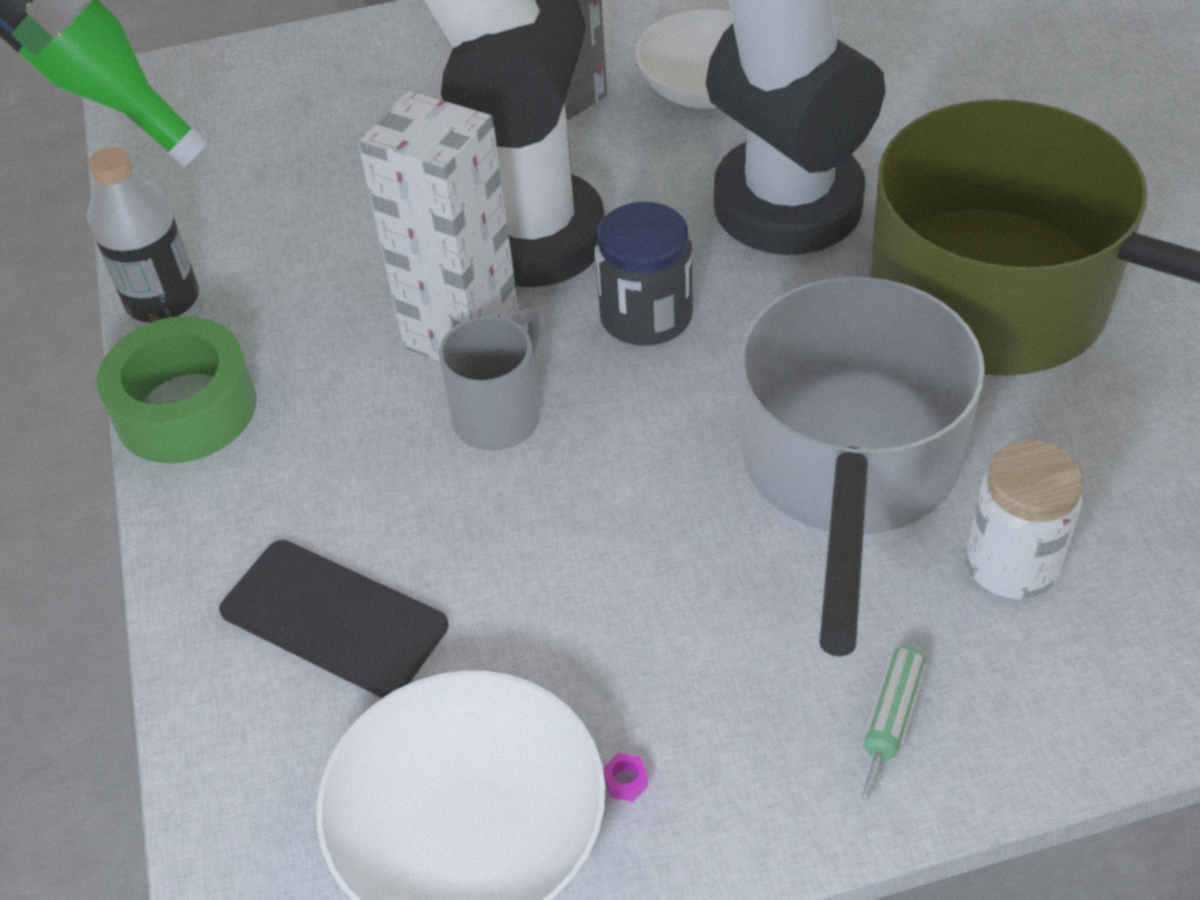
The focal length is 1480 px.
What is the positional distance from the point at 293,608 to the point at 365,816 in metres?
0.178

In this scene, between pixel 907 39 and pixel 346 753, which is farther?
pixel 907 39

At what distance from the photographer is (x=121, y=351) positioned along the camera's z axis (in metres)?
1.154

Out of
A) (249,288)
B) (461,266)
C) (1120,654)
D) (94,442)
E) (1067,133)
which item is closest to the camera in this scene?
(1120,654)

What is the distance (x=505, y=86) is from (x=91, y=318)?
1.228m

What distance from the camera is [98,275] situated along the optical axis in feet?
4.212

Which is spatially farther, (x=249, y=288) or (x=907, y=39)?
(x=907, y=39)

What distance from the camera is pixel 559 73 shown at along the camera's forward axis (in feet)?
3.600

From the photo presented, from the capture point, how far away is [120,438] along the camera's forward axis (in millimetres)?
1149

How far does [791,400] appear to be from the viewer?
114.2cm

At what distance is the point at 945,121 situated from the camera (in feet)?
3.920

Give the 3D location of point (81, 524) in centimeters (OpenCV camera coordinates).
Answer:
(-66.1, 9.5, 188.4)

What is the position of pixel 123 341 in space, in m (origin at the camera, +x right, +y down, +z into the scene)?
(-0.374, -0.085, 1.161)

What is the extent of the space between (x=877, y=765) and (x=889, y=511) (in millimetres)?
194

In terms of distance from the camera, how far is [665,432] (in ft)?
3.719

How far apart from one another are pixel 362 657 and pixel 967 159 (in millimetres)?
645

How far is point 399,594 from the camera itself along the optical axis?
104.0 centimetres
